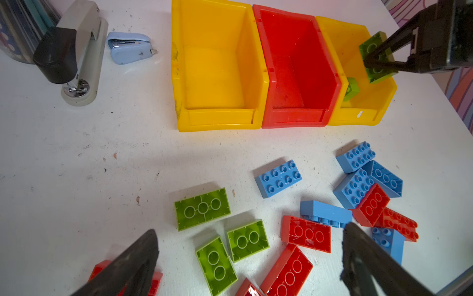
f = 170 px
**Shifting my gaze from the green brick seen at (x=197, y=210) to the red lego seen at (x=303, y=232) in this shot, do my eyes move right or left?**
right

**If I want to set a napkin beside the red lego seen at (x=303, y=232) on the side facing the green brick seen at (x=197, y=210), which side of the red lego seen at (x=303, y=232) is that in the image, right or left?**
left

